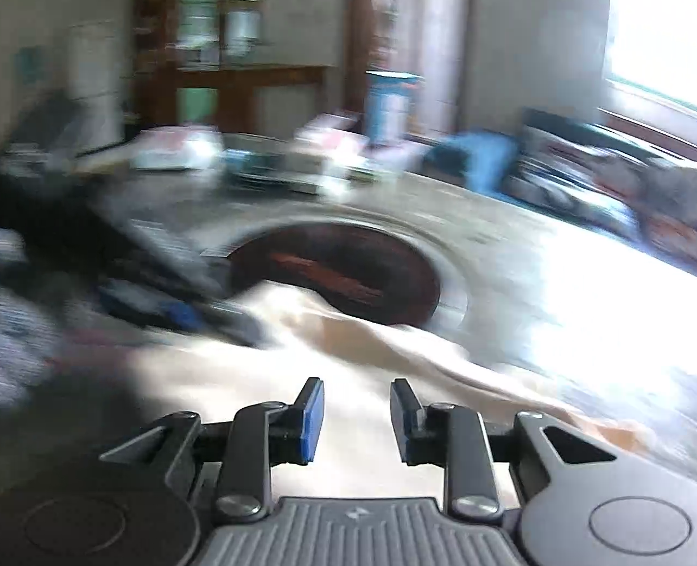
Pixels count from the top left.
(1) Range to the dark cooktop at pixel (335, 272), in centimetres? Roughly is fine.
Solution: 38 centimetres.
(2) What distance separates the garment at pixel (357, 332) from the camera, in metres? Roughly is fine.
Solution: 0.26 metres.
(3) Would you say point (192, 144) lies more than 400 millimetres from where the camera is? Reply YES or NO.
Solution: YES.
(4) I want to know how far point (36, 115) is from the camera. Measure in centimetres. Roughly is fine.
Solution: 14 centimetres.
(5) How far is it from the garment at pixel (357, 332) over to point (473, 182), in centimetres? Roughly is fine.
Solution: 130 centimetres.
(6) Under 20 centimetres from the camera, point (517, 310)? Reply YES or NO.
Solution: NO.
